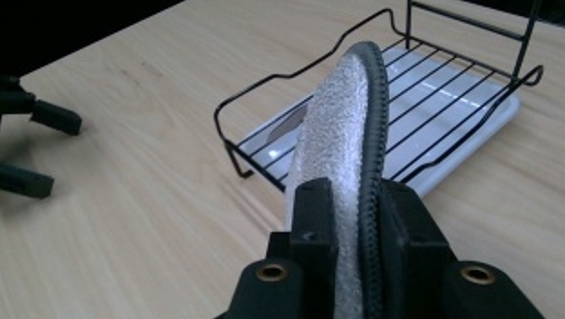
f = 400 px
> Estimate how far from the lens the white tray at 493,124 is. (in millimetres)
270 mm
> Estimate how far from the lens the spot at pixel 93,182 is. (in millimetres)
353 mm
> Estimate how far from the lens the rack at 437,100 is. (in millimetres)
321 mm
